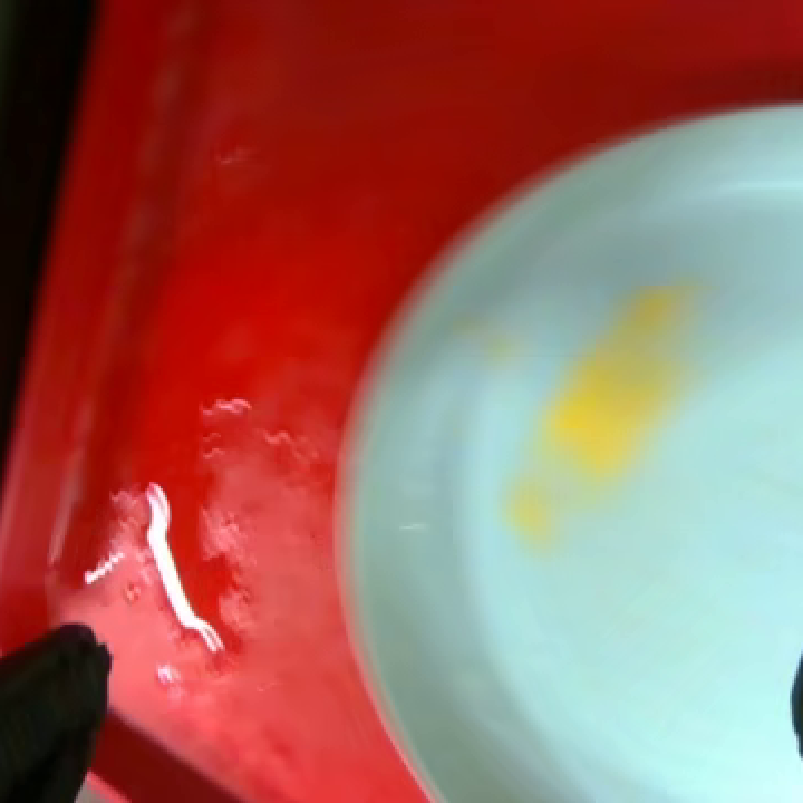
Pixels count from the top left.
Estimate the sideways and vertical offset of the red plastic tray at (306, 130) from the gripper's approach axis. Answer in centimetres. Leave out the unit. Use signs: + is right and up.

(-4.1, 5.5)

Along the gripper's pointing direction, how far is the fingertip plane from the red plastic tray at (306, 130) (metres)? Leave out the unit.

0.146

